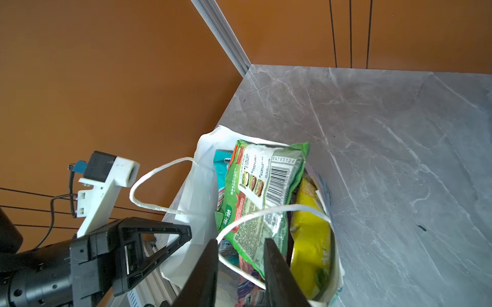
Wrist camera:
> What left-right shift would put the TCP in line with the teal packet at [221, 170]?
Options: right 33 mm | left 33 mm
left 33 mm
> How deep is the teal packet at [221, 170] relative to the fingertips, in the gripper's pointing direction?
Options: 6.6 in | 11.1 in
6.6 in
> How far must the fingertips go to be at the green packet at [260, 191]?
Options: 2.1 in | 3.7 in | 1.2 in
3.7 in
